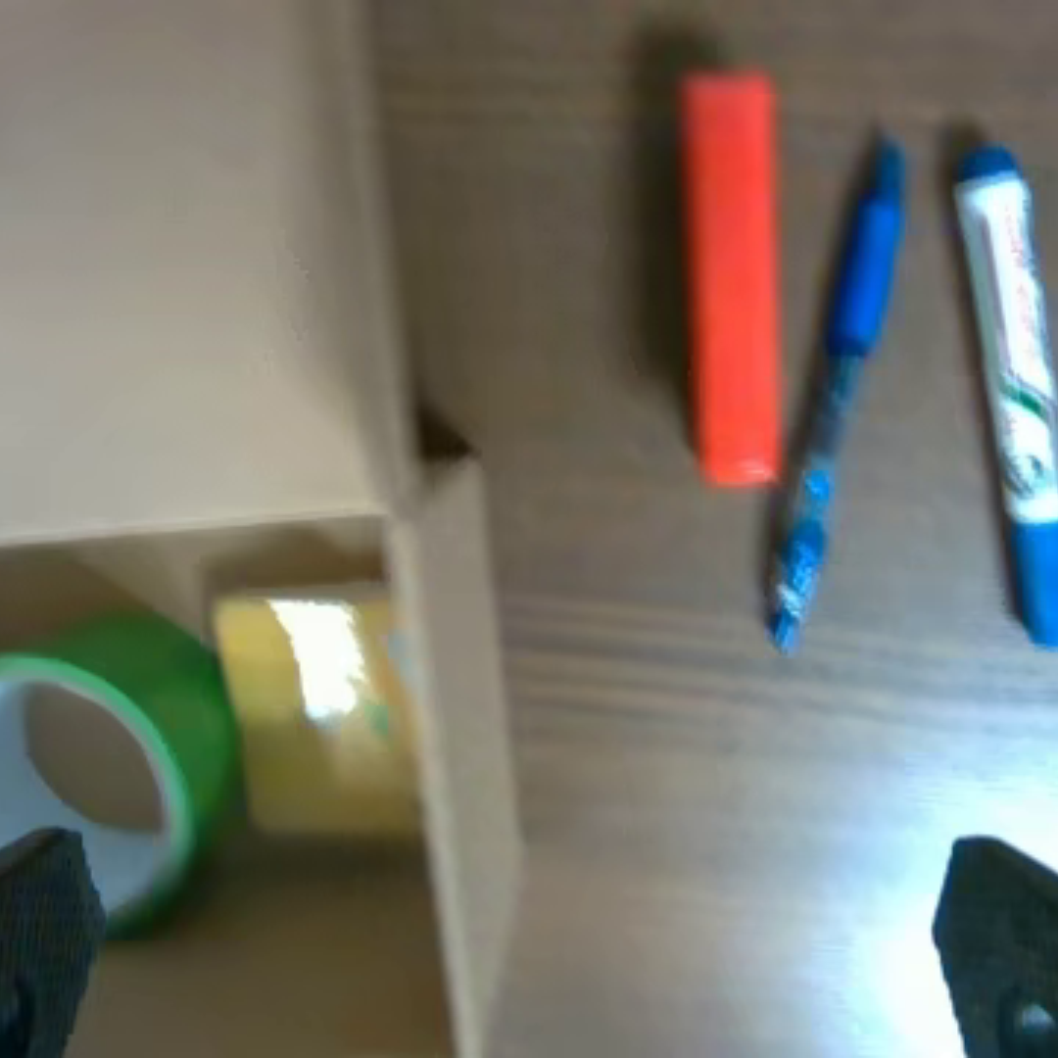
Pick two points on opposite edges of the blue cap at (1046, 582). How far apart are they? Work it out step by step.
Real span ≈ 3.7 cm
Opposite edges: (1041, 524), (1052, 647)
Span in pixels = √((1052 - 1041)² + (647 - 524)²) = 123 px
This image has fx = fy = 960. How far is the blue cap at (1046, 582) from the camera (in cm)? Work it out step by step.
Distance from the camera = focal length × real span / span in pixels = 960 × 3.7 / 123 = 28.9 cm
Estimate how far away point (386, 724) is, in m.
0.295
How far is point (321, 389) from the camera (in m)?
0.193
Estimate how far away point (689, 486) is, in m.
0.289
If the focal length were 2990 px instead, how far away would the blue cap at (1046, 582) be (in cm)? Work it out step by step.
Distance from the camera = focal length × real span / span in pixels = 2990 × 3.7 / 123 = 89.9 cm
